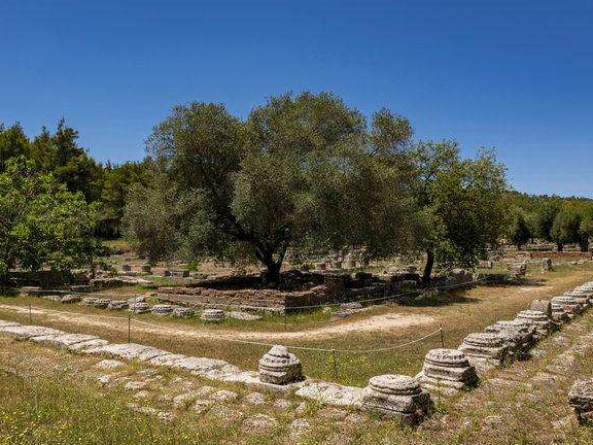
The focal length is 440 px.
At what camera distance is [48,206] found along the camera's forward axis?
2378 centimetres

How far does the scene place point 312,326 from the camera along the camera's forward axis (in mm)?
15017

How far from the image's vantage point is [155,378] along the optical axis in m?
7.94

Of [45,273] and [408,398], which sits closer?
[408,398]

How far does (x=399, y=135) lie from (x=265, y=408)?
2076cm

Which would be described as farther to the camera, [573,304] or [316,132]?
[316,132]

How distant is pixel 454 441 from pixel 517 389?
262 cm

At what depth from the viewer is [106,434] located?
5220 mm

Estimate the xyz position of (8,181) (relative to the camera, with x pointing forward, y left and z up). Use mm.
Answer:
(22903, 15740, 2233)

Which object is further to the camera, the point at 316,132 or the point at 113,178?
the point at 113,178

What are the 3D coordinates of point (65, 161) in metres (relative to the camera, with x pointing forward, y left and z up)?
(52.85, 28.90, 7.67)

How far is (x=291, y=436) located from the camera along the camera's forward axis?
18.6 feet

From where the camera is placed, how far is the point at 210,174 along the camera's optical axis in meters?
22.3

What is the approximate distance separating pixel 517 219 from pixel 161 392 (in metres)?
65.1

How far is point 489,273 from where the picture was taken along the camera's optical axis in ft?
110

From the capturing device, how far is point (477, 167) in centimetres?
2855

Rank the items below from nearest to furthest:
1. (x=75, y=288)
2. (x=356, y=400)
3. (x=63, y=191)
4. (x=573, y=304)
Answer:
(x=356, y=400)
(x=573, y=304)
(x=75, y=288)
(x=63, y=191)

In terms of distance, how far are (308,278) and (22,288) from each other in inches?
569

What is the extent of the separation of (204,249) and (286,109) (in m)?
9.14

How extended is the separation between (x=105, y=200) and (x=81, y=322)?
5088 centimetres

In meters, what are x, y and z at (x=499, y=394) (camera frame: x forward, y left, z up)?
(7.37, -3.31, -2.80)

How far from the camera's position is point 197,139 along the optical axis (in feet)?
69.4

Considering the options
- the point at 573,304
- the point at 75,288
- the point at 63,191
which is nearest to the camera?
the point at 573,304
